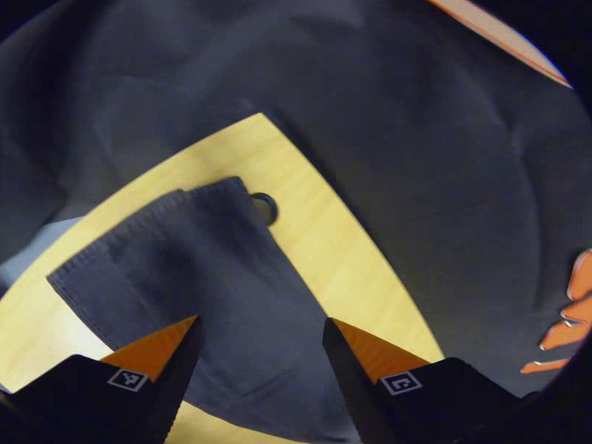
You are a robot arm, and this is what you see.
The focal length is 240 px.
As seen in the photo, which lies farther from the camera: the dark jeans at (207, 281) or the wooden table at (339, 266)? The wooden table
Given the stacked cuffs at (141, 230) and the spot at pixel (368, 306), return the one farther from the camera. The spot at pixel (368, 306)
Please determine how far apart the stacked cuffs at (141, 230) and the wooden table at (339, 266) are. About 0.332 m
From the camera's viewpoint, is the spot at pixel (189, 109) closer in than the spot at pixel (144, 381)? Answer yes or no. No
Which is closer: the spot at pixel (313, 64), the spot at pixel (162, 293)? The spot at pixel (162, 293)
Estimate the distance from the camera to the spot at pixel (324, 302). About 0.376 m
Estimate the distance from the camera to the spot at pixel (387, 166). About 0.338 m
